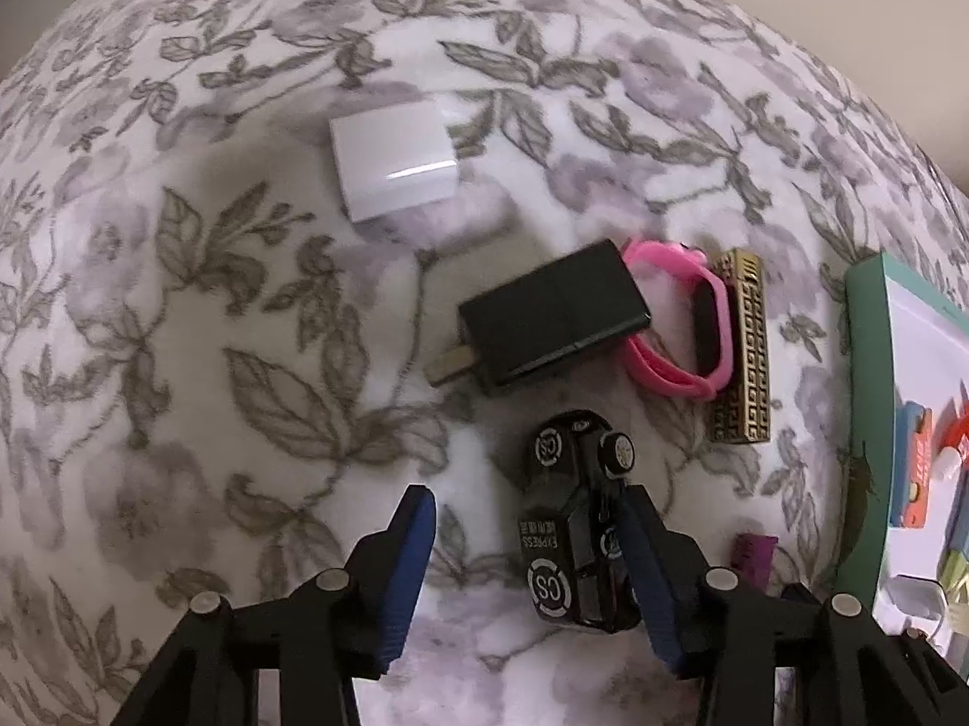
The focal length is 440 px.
To grasp the black plug adapter at column 582, row 302, the gripper must open about 0.029 m.
